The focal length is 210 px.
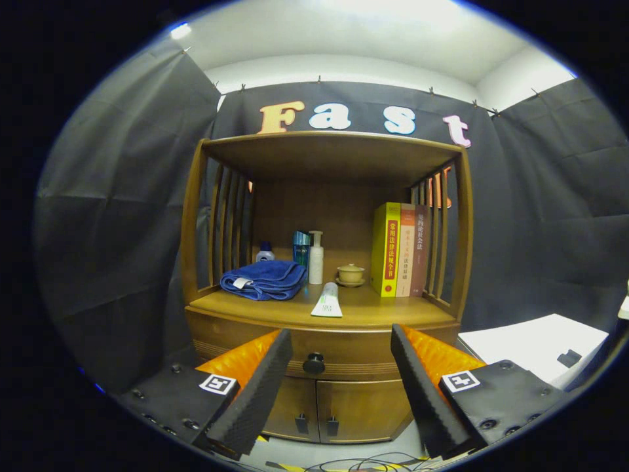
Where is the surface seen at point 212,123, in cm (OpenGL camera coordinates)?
(-66.4, 78.9, -100.9)

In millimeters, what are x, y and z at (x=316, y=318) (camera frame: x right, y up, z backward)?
(0, -185, -383)

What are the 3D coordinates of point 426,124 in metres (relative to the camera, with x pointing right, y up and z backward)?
(0.549, 0.672, -0.824)

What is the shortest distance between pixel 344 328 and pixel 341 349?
0.052 meters

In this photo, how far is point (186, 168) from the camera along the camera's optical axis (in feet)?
2.897

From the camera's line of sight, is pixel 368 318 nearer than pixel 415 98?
Yes

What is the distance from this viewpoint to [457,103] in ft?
2.585

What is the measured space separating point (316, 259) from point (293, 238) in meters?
0.106

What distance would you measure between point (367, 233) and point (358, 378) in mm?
519

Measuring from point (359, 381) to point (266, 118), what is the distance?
128.8 cm

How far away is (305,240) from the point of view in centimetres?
68.1

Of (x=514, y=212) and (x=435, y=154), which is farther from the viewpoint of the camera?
(x=514, y=212)

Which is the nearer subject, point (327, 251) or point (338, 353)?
point (338, 353)

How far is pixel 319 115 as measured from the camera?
2.970 ft

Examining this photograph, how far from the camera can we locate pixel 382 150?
1.338ft

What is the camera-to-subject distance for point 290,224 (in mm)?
732

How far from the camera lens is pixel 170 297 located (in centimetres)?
74.0

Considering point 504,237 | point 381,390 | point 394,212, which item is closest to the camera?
point 381,390

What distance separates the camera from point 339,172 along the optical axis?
1.946 ft

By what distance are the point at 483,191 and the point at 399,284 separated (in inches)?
29.81

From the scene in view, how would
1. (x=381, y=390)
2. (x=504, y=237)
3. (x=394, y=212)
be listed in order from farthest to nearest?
(x=504, y=237)
(x=394, y=212)
(x=381, y=390)

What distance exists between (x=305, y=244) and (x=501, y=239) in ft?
3.076

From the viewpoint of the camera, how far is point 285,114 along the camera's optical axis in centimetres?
93.5
